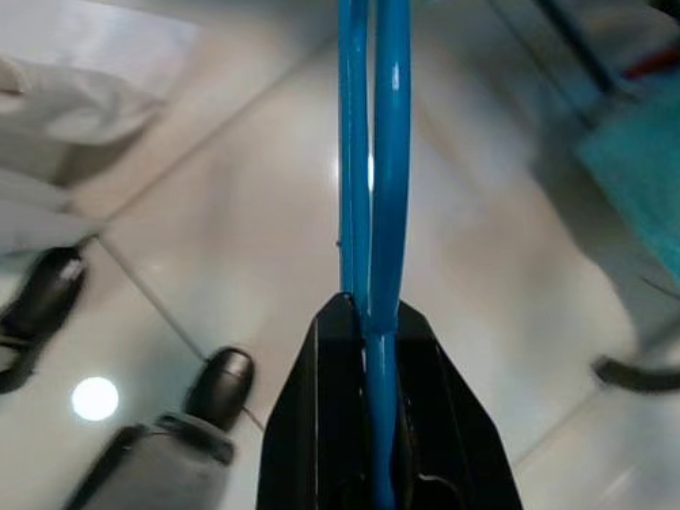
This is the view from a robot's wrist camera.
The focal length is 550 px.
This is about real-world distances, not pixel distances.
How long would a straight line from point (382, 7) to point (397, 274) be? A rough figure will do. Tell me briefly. That's roughly 0.04 m.
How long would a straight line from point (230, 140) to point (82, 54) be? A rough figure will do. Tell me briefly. That's roughly 0.20 m.
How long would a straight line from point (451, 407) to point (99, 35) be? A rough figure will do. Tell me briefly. That's roughly 0.74 m.
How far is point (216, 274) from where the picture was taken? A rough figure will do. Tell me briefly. Somewhere near 0.67 m.
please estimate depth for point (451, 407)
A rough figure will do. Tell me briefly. The depth is 0.08 m.
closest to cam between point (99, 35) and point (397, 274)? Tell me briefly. Point (397, 274) sits closer.
